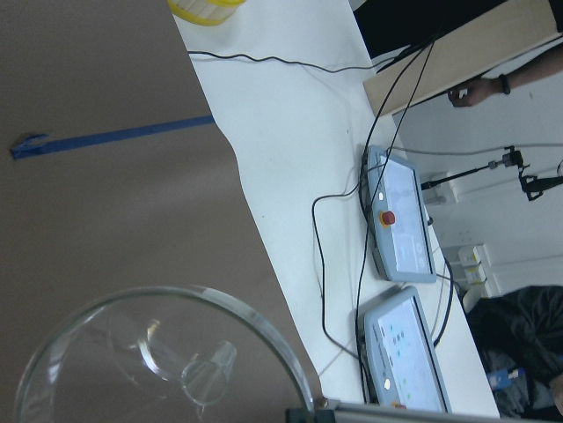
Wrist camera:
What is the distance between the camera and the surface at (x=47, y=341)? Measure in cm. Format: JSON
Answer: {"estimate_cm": 19.8}
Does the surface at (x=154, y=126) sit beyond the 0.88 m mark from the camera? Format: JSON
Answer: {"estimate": false}
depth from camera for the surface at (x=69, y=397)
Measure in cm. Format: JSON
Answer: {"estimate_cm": 20.1}
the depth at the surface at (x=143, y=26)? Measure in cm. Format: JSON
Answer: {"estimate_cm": 45.0}
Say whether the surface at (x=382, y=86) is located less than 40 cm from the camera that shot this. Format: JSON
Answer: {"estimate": false}
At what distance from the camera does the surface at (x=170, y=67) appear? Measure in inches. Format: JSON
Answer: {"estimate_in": 18.2}
